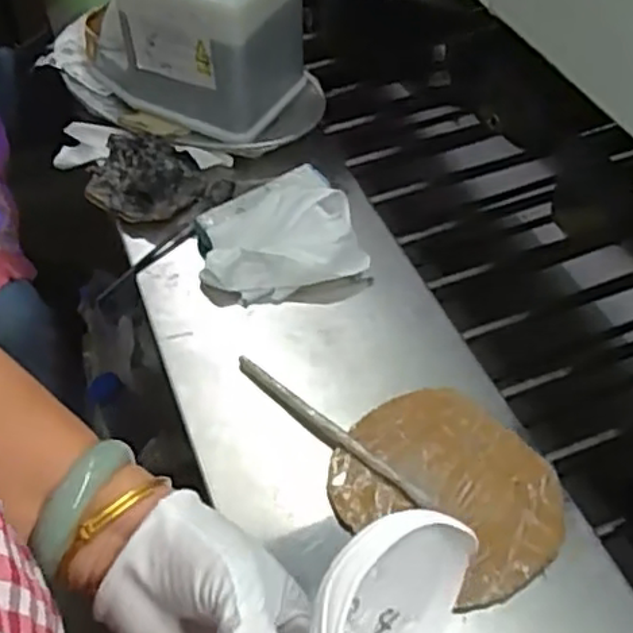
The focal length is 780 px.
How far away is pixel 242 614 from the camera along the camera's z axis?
31.7cm

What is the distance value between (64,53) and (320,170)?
36.1 centimetres

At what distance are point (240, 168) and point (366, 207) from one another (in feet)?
0.48

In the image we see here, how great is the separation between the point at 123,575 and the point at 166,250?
444mm

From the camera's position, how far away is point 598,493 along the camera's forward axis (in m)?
0.62

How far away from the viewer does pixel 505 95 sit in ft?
2.56

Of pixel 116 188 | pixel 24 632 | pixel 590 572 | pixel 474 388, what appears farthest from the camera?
pixel 116 188

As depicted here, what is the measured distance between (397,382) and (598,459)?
165mm

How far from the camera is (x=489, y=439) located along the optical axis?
604mm

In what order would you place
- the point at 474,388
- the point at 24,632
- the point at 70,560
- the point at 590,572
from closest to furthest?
1. the point at 24,632
2. the point at 70,560
3. the point at 590,572
4. the point at 474,388

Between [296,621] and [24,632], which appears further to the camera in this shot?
[296,621]

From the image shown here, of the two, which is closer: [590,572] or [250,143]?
[590,572]

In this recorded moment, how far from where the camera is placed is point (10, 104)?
133.3 cm

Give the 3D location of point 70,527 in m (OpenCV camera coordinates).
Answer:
(-0.109, 0.092, 0.349)

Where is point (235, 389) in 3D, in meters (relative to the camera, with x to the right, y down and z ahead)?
(-0.068, 0.058, 0.648)

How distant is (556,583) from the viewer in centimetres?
55.0

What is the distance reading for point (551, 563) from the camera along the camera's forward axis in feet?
1.83

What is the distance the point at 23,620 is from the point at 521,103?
0.67 m

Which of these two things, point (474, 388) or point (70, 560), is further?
point (474, 388)

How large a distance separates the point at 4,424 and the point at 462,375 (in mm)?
377

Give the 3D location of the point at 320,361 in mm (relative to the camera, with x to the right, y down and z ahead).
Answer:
(2, 36, 665)

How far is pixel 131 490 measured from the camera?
1.196 ft

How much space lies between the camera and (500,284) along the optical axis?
1100 mm
